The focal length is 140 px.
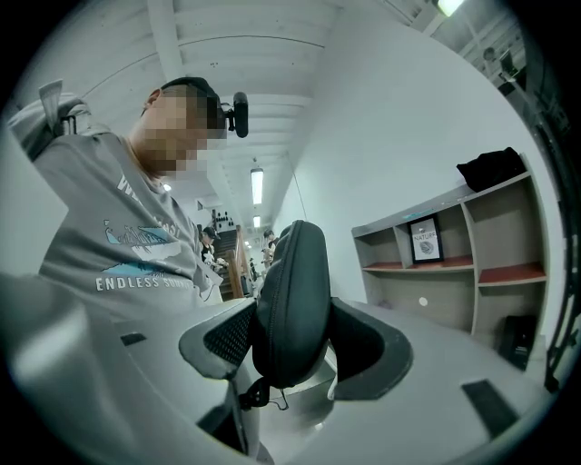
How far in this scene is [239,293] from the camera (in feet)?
7.833

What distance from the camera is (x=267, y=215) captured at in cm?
395.8

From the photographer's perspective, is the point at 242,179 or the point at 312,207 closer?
the point at 312,207

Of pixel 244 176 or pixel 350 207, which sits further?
pixel 244 176

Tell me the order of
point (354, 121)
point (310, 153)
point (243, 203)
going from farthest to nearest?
point (243, 203)
point (310, 153)
point (354, 121)

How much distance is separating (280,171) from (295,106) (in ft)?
4.239

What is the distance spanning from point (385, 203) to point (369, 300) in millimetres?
615

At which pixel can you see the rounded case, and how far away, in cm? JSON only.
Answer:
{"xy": [292, 304], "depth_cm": 8.3}

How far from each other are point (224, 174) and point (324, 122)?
1.789 meters

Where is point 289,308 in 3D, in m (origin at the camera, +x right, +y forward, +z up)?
(-0.001, 0.082, -0.048)

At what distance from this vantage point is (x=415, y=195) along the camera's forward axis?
0.506 metres

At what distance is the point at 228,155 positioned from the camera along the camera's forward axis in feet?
6.013

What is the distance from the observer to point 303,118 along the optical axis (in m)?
1.339

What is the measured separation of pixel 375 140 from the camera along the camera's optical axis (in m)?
0.630

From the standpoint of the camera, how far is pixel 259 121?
141.8 cm

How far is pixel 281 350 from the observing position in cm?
7.0

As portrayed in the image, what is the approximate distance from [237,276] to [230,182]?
184.5cm

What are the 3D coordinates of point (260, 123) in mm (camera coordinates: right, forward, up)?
(-380, 1463, 1393)
